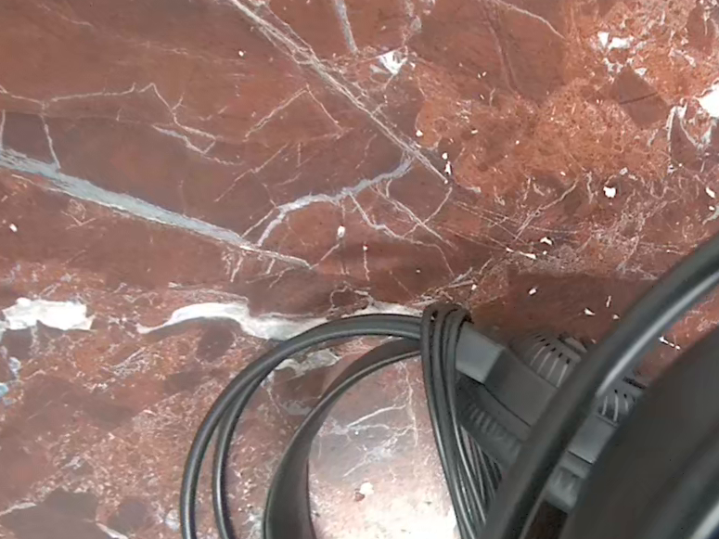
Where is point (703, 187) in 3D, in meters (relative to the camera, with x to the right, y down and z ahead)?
(0.187, -0.043, 0.309)

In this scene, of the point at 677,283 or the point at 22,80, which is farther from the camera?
the point at 22,80

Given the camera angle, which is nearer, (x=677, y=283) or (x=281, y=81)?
(x=677, y=283)

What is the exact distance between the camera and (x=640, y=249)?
310 millimetres

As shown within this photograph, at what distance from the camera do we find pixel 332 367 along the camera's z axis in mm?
318

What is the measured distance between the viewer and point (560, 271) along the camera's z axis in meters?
0.31

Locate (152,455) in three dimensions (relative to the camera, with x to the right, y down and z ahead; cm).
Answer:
(-8.8, 8.1, 32.1)

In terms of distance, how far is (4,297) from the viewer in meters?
0.32

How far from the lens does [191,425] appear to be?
0.32 metres

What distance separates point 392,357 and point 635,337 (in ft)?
0.70

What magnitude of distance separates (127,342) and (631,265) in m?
0.24

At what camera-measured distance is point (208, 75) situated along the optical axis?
12.49 inches

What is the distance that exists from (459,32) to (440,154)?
0.06m

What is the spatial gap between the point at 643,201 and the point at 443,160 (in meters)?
0.11

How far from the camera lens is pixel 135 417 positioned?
32.1cm

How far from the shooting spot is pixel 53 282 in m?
0.32

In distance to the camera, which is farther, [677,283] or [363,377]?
[363,377]

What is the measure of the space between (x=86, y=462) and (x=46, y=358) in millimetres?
46

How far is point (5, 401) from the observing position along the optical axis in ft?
1.06

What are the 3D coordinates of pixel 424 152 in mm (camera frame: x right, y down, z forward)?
(35, -53, 314)

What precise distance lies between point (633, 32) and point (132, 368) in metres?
0.29
